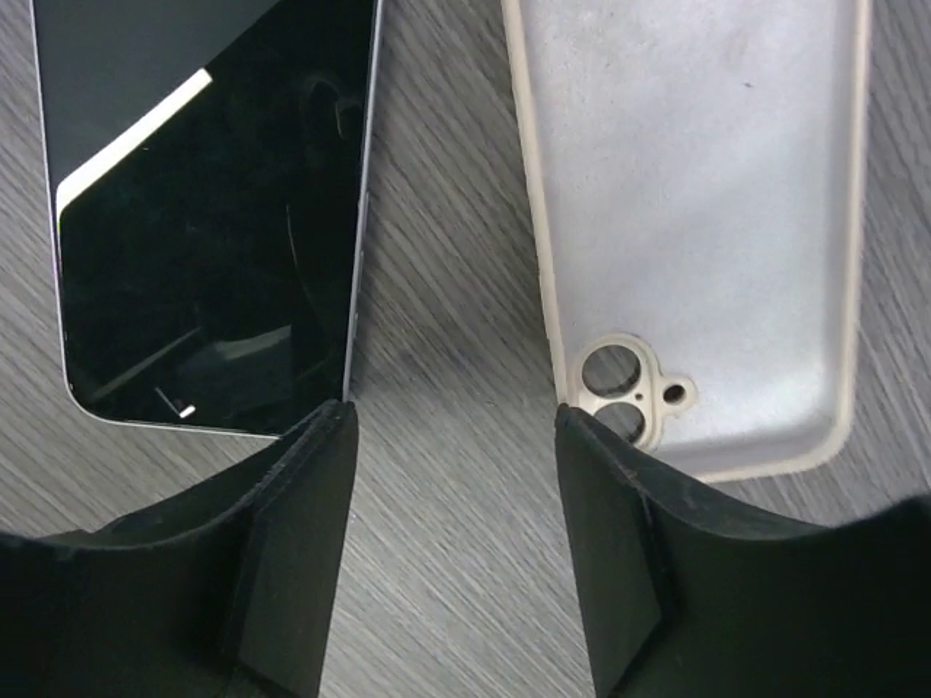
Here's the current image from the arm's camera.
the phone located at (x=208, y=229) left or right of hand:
left
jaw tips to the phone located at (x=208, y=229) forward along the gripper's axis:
29 millimeters
